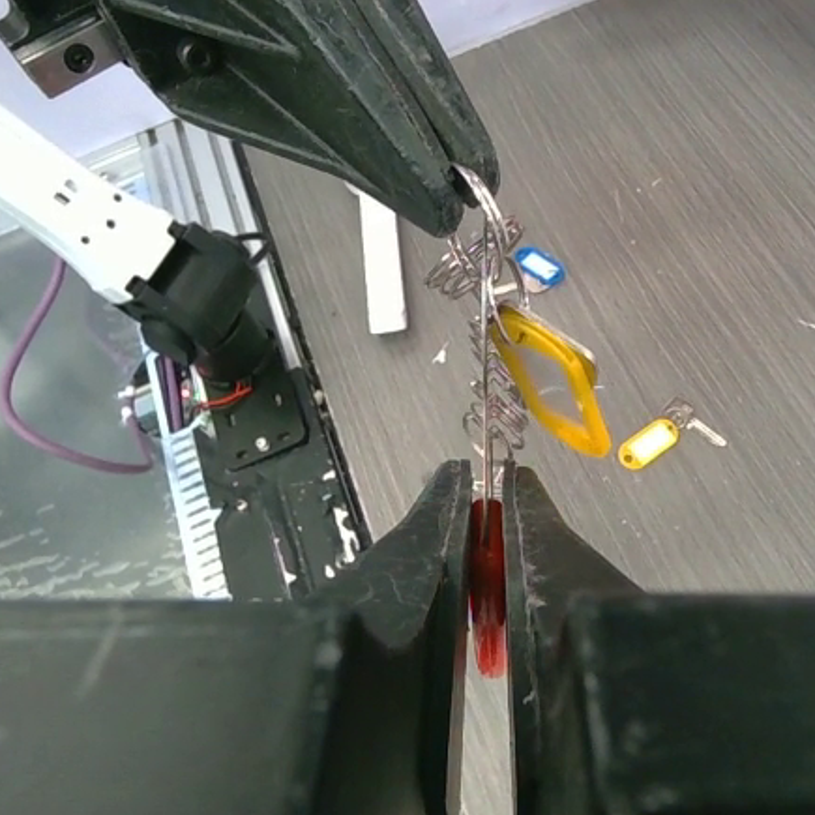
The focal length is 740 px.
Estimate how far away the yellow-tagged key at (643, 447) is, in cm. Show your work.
True size ≈ 5.0 cm
Edges: (622, 464), (676, 423)
Size in pixels = √((676 − 622)² + (464 − 423)²) = 68 px
Distance = focal length × true size ÷ size in pixels = 740 × 5.0 ÷ 68 = 54.4 cm
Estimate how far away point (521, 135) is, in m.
0.69
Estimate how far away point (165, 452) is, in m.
0.59
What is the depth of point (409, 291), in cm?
63.1
